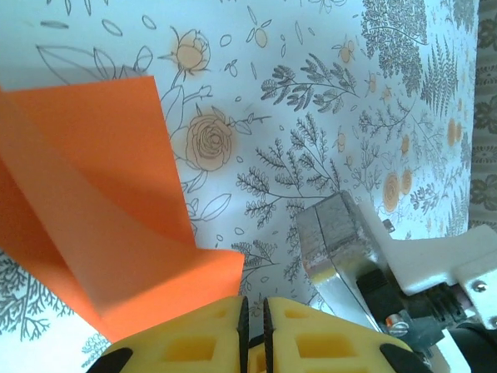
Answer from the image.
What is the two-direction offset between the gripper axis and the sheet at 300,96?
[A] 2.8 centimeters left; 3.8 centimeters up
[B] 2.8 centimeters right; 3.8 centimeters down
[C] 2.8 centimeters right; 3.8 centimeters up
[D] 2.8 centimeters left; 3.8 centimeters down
[C]

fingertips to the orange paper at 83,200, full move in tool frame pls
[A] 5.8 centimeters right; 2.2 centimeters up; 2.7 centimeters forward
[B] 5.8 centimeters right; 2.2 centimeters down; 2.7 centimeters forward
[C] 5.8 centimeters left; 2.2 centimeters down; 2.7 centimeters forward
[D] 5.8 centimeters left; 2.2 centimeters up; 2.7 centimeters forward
[D]

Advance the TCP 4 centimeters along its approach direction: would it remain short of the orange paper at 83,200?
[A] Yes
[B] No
[B]

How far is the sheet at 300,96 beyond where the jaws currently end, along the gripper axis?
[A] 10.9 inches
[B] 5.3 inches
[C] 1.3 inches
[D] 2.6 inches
[B]

